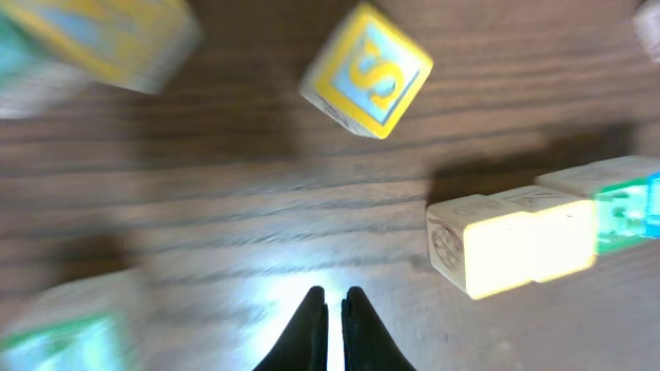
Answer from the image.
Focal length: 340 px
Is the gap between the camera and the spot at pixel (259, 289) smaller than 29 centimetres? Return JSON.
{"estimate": true}
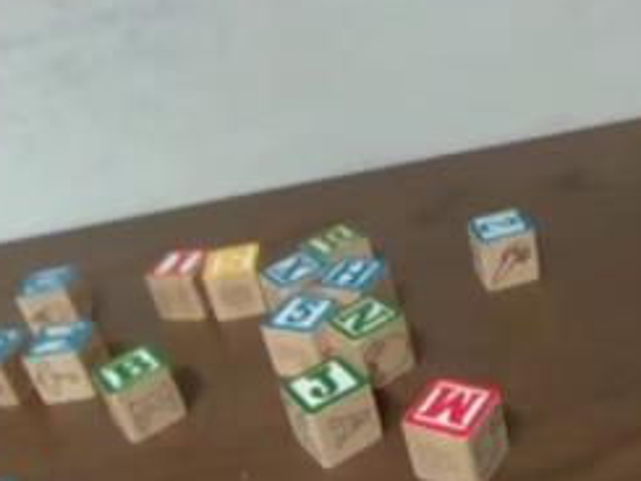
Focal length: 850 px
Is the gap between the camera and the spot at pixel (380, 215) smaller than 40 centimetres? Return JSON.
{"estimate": false}
